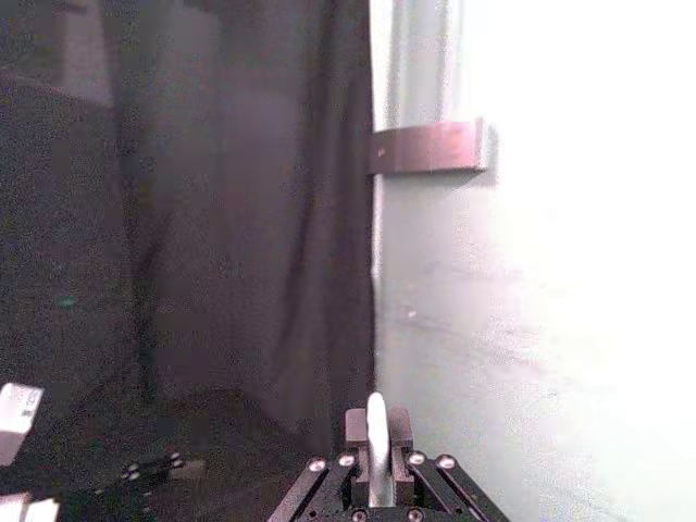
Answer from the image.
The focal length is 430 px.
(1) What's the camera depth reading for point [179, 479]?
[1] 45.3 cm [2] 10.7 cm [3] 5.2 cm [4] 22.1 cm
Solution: 1
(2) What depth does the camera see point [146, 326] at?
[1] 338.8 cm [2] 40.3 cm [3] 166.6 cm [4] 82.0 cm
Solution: 4
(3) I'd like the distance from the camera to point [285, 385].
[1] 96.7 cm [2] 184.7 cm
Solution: 1
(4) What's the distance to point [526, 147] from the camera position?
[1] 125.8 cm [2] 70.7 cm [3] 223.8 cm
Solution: 2
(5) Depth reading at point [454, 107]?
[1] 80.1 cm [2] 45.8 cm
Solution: 1
